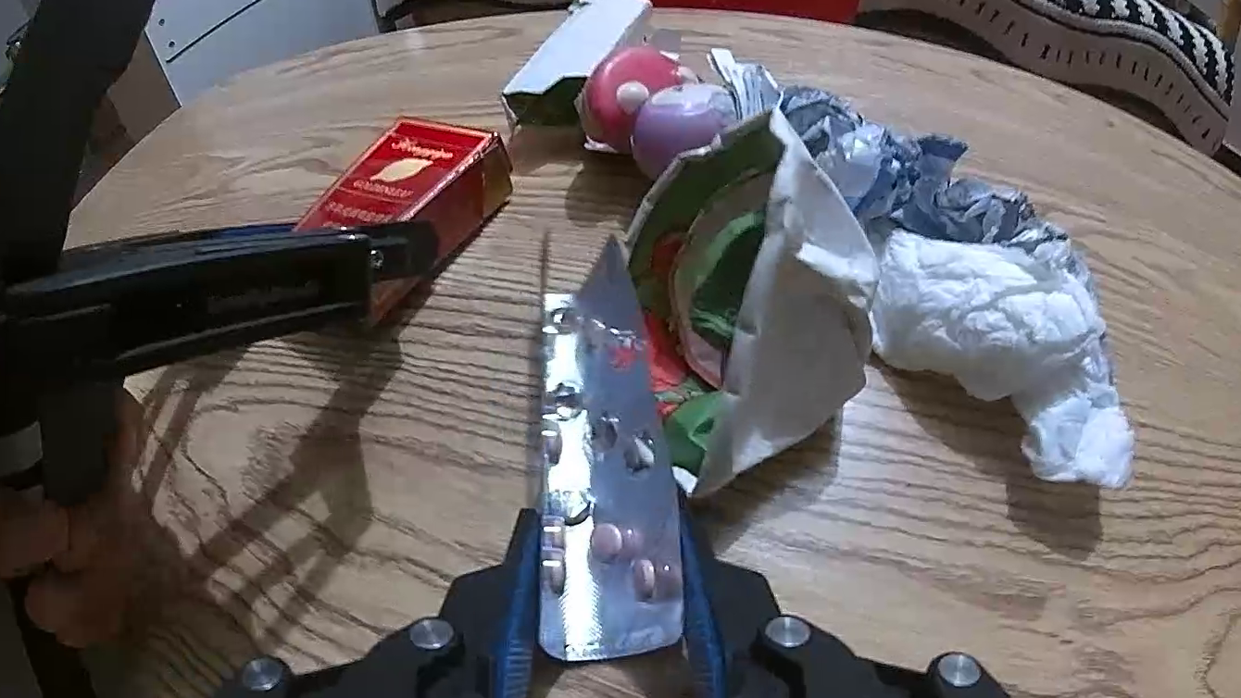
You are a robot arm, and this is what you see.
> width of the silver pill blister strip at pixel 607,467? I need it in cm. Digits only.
3.0
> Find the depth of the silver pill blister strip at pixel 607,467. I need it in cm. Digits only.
12.9
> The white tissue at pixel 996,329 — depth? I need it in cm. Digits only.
12.3
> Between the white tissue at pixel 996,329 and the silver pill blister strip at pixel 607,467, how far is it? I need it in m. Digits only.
0.107
